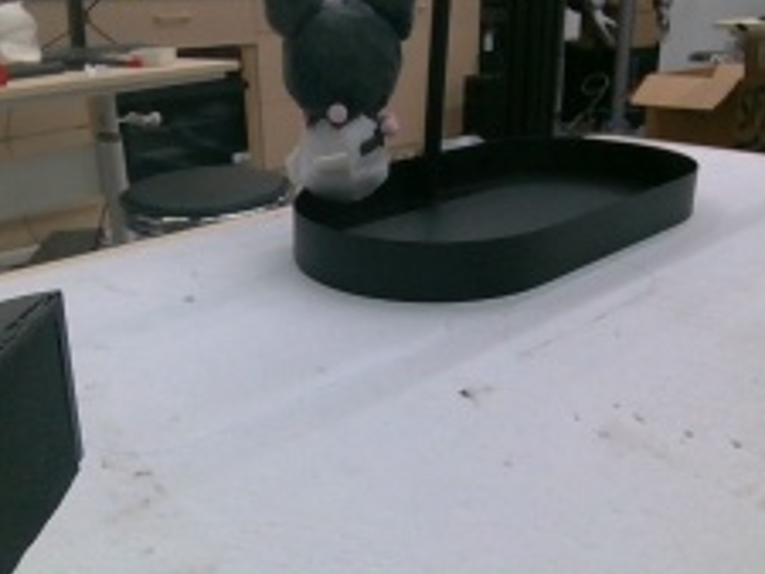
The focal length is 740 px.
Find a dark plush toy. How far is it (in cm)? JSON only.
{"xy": [341, 35], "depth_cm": 36.5}
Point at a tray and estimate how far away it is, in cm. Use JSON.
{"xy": [491, 215], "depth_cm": 46.9}
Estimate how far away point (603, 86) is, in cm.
353.9
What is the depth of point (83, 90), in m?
1.422
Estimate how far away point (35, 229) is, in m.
2.394
